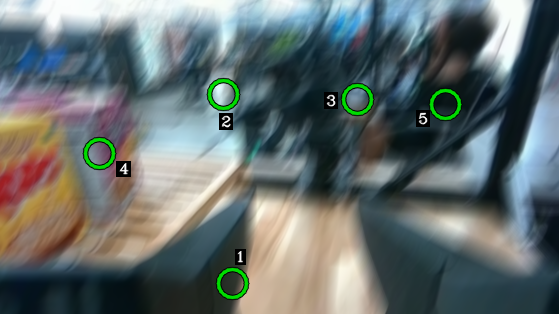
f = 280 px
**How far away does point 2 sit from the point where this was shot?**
about 17.4 feet

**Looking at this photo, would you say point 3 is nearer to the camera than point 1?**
nope

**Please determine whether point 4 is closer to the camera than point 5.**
yep

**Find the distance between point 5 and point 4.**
about 5.8 feet

